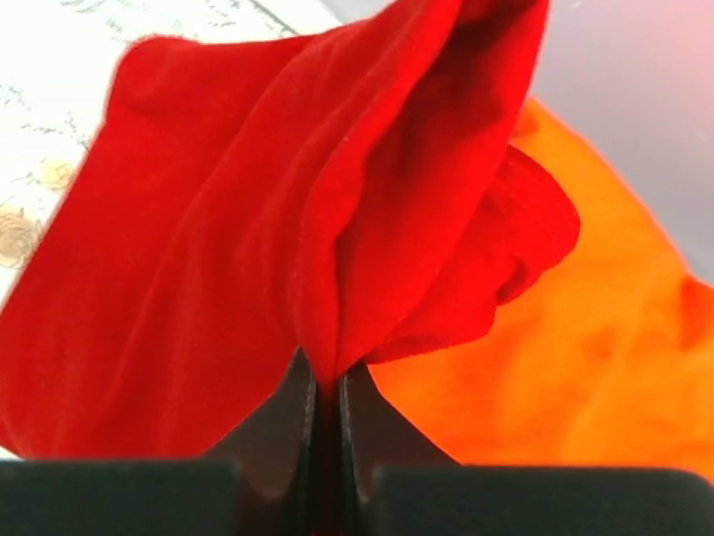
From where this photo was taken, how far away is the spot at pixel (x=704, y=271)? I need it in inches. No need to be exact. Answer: roughly 15 inches
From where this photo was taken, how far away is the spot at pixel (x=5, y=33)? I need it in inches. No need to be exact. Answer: roughly 11 inches
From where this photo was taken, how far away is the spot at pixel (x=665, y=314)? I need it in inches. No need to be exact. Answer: roughly 12 inches
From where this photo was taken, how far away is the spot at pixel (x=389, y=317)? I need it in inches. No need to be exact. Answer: roughly 5 inches
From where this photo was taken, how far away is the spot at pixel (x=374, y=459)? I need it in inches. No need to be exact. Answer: roughly 3 inches
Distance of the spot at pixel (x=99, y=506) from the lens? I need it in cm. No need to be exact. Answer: roughly 3 centimeters
